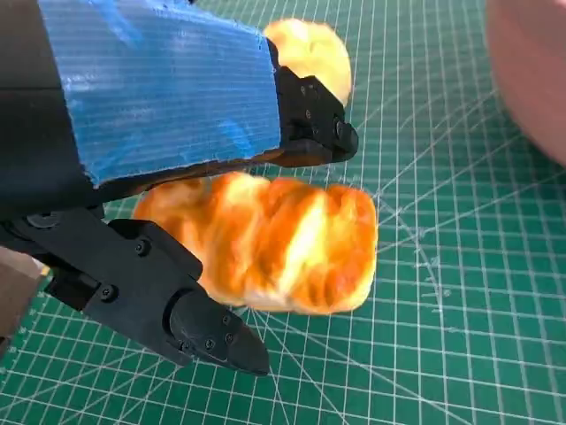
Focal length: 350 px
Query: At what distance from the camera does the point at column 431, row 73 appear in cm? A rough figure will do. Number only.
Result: 23
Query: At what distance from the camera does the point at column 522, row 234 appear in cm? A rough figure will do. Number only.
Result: 16
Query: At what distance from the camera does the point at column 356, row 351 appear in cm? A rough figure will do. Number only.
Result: 15
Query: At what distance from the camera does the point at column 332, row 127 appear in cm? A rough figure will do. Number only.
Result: 12
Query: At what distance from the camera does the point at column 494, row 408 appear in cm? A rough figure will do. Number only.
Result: 13
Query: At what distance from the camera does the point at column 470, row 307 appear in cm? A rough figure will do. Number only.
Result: 15
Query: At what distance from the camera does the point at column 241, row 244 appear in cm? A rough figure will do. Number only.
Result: 14
